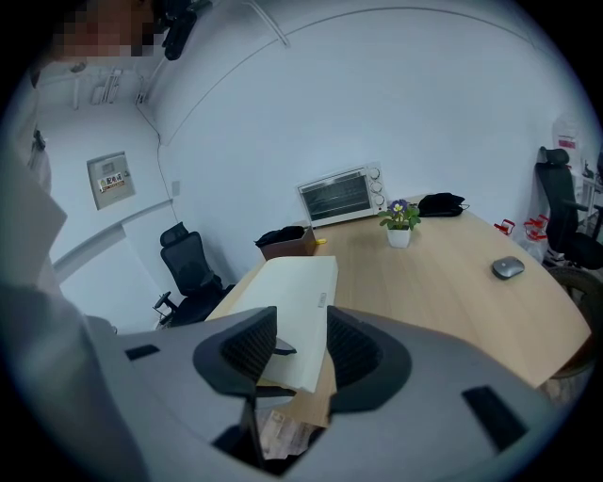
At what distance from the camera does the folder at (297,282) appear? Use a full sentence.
Relative to the camera, the folder at (297,282) sits at a depth of 0.337 m.
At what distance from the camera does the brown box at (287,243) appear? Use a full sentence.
Relative to the camera, the brown box at (287,243) sits at a depth of 0.520 m.
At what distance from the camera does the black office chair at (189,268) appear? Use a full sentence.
Relative to the camera, the black office chair at (189,268) sits at a depth of 1.203 m.
